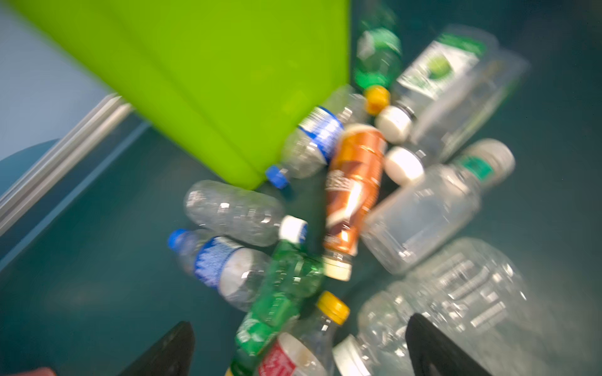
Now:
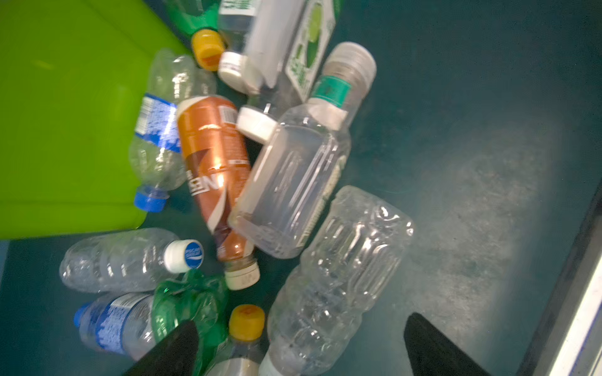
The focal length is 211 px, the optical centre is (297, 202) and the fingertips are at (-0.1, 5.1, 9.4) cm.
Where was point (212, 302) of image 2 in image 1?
[318, 276]
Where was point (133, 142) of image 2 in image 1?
[295, 132]
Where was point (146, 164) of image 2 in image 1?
[296, 151]
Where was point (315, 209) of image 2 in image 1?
[434, 243]
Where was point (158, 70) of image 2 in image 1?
[338, 97]
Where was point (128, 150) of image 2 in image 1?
[287, 135]
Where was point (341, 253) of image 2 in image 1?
[471, 281]
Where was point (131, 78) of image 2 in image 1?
[312, 91]
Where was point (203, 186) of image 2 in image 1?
[348, 186]
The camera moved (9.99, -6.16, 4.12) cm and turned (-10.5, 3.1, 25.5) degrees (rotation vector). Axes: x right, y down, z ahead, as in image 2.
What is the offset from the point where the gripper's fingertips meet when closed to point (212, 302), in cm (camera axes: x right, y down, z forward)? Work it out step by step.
In image 1: (318, 276)
Lens distortion: small
With the camera's turn undone = (318, 276) rotated by (10.5, -3.1, -25.5) degrees = (326, 223)
Shift in x = 326 - 212 = 114 px
Pixels from centre = 326 - 297 = 29 px
Depth = (focal length · move right - pixels from centre · move ahead) / shift = (211 · 9.99 - 29 · 4.12) / 114 = (2107.89 - 119.48) / 114 = 1988.41 / 114 = 17.4 cm
Right of the camera ≈ -7.0 cm
Down from the camera ≈ 7.8 cm
Offset = (right, down, depth) - fingertips = (-7.0, 7.8, 17.4) - (-0.1, 5.1, 9.4) = (-6.9, 2.7, 8.0) cm
If I closed now, would that point be between the fingertips? no
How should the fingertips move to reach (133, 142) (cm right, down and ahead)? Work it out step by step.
In image 1: (295, 132)
Lens distortion: small
With the camera's turn undone = (295, 132) rotated by (10.5, -3.1, -25.5) degrees = (242, 98)
Shift in x = 242 - 133 = 109 px
Pixels from centre = 242 - 297 = -55 px
Depth = (focal length · move right - pixels from centre · move ahead) / shift = (211 · 9.99 - (-55) · 4.12) / 109 = (2107.89 - (-226.6)) / 109 = 2334.49 / 109 = 21.4 cm
Right of the camera ≈ -16.6 cm
Down from the camera ≈ -5.8 cm
Offset = (right, down, depth) - fingertips = (-16.6, -5.8, 21.4) - (-0.1, 5.1, 9.4) = (-16.5, -10.9, 12.0) cm
If I closed now, would that point be between the fingertips? no
